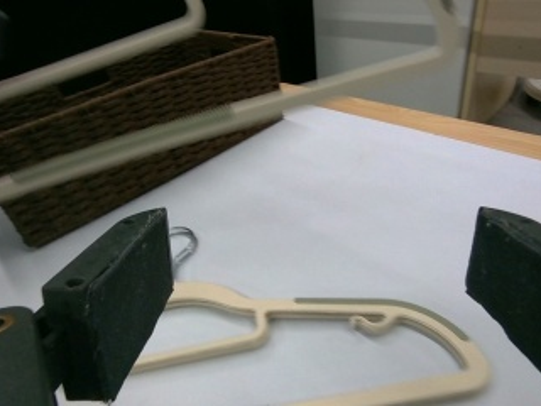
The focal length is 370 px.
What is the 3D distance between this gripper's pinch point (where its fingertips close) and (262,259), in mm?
226

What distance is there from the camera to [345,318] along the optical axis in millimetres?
267

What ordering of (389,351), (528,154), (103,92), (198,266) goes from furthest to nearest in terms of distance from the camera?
(103,92)
(528,154)
(198,266)
(389,351)

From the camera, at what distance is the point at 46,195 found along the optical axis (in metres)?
0.39

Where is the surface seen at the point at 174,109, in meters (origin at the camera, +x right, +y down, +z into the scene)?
(-0.112, -0.111, 0.439)

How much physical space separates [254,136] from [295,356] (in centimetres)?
35.1

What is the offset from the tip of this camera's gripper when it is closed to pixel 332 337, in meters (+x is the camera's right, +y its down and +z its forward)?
(0.030, 0.088, 0.145)

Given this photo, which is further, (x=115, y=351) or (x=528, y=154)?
(x=528, y=154)

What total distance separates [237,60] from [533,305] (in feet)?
1.51

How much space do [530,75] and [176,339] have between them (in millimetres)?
1468

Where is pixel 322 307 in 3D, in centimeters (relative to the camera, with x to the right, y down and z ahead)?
(3.9, 7.7, 27.1)

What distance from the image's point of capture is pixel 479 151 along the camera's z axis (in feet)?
1.35

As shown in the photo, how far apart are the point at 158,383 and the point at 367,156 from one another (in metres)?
0.33

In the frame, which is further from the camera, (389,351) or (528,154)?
(528,154)

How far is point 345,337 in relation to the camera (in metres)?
0.26

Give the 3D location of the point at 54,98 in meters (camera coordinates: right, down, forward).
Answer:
(-0.336, -0.163, 0.586)

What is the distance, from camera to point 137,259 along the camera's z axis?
0.259ft

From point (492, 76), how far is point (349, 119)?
1.33 m

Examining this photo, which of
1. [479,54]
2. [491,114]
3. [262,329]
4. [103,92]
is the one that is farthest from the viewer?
[491,114]

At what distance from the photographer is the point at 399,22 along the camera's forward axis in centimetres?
141.9

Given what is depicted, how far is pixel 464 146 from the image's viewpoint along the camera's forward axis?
0.42 metres

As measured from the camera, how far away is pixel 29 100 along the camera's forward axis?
56.7 cm

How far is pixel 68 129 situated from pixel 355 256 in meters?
0.31

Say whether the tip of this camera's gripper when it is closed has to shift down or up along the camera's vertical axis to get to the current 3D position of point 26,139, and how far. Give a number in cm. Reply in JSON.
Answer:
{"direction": "up", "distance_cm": 6.7}

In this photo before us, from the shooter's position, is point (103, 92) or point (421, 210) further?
point (103, 92)

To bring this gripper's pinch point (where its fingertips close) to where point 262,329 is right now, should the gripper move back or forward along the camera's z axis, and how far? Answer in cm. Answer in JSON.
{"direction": "forward", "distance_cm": 15.2}

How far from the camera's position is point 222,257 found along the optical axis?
0.34m
